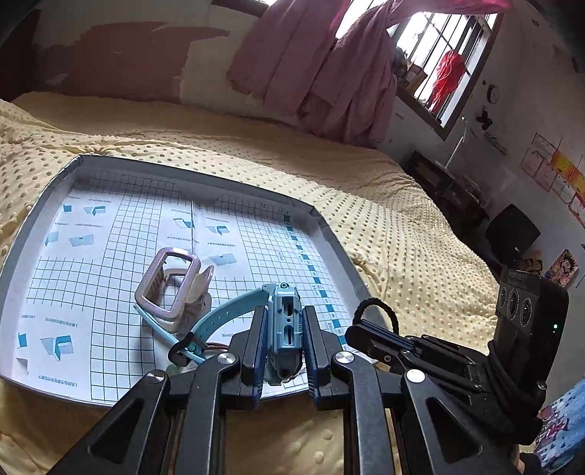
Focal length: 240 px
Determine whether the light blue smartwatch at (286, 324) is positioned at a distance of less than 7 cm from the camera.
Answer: No.
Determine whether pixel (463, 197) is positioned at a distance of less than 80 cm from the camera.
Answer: No.
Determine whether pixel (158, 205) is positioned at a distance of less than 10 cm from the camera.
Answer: No.
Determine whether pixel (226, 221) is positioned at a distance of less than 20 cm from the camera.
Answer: No.
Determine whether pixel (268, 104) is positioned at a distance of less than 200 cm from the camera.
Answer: Yes.
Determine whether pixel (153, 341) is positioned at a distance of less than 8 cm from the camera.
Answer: No.
